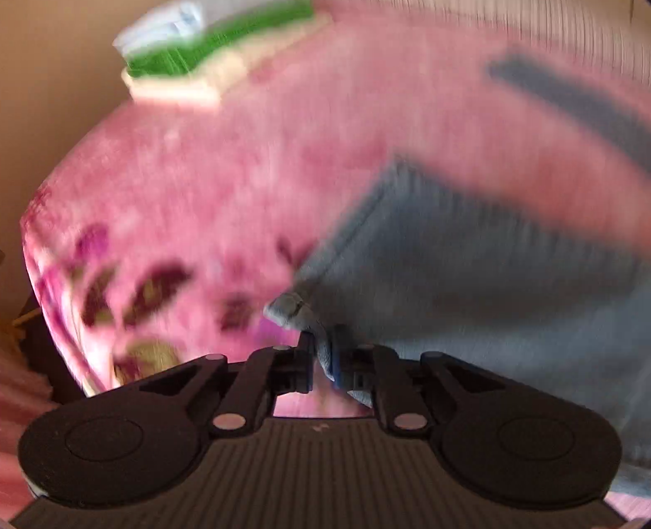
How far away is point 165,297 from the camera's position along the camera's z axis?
206 millimetres

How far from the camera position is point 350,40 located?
439 millimetres

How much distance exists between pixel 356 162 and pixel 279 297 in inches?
5.31

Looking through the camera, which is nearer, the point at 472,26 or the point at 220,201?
the point at 220,201

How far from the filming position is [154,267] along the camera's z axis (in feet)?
0.73

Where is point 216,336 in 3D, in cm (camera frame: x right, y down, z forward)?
(-6.9, 4.5, 18.6)

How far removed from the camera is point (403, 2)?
462 millimetres

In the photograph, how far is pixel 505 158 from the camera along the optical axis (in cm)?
24.5

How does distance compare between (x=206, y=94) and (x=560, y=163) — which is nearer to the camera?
(x=560, y=163)

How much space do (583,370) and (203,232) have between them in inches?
11.60

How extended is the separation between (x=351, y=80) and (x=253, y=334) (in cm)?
33.2

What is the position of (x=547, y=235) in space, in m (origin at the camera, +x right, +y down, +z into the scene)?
(0.171, -0.022, 0.195)

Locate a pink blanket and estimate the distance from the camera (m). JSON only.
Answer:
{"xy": [201, 180], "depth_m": 0.273}

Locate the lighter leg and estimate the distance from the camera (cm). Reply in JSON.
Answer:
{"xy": [471, 284], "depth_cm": 18.6}

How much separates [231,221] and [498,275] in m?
0.20

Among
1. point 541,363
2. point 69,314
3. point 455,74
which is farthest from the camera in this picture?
point 455,74

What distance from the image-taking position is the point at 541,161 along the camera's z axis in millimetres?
240

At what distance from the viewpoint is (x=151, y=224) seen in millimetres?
250

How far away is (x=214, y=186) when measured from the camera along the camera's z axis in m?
0.27
